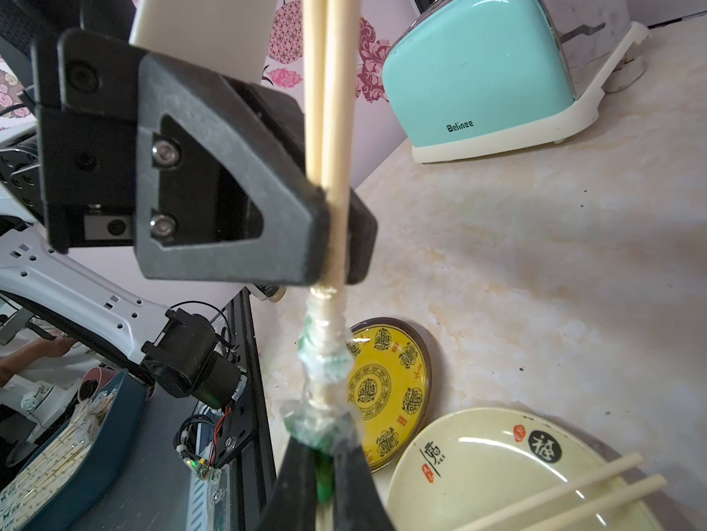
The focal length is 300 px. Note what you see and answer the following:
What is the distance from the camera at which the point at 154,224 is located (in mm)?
88

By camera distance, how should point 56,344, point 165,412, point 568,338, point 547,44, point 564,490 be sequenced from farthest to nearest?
point 56,344
point 165,412
point 547,44
point 568,338
point 564,490

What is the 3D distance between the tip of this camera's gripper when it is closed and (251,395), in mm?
377

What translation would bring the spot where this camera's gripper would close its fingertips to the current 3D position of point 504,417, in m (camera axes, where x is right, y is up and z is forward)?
(0.113, -0.051, 0.127)

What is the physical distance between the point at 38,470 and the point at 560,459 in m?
0.813

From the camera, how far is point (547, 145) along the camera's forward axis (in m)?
0.403

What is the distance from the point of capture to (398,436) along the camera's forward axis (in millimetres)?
266

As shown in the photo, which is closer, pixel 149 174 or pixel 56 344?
pixel 149 174

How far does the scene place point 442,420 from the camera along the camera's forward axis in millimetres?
242

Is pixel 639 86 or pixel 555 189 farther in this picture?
pixel 639 86

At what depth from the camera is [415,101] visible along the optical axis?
0.467 metres

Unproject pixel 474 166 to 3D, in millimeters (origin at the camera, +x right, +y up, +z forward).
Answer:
(183, 142, 471)

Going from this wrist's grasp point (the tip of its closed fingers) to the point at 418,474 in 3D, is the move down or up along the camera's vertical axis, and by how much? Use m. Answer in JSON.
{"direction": "down", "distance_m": 0.098}

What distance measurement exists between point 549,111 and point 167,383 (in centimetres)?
54.8

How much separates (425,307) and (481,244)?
0.094 meters

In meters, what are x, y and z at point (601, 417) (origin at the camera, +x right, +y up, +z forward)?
(0.156, -0.090, 0.209)

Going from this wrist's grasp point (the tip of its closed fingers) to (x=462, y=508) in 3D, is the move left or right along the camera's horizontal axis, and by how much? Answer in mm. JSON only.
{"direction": "right", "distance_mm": 81}

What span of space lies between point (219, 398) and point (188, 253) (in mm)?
398

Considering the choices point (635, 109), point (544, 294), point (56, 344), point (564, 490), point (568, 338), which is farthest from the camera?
point (56, 344)

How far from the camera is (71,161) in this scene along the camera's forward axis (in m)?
0.087

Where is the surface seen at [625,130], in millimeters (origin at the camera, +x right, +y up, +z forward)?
(289, 136, 345)

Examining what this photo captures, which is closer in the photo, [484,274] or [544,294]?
[544,294]

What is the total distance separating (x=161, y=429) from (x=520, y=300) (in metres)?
0.613

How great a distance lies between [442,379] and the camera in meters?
0.284

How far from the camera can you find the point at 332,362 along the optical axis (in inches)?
2.74

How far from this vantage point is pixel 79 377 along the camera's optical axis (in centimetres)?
93.2

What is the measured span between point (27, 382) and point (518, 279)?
4.528 ft
